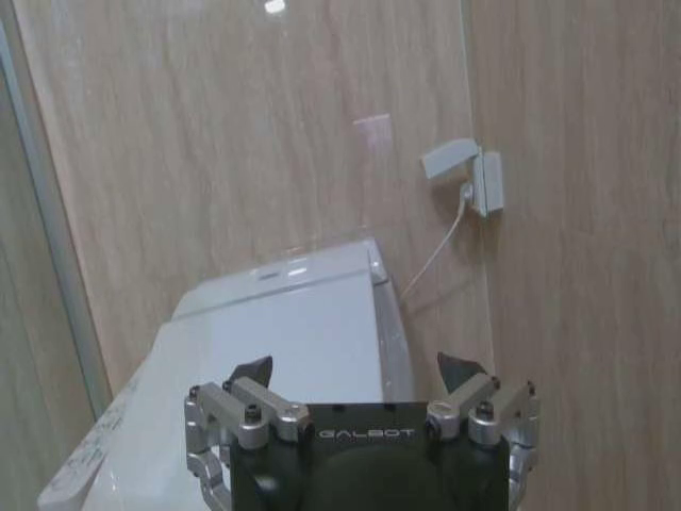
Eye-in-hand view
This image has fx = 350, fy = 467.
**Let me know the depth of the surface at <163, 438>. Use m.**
Approximately 0.434 m.

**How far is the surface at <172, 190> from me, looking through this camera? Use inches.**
The depth is 34.2 in.

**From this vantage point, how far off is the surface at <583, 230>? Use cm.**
Looks like 45.0 cm.

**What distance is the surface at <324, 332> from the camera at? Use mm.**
About 493 mm.

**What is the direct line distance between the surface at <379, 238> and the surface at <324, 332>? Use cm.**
They're about 40.6 cm apart.

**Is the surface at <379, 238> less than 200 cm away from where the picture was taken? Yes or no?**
yes

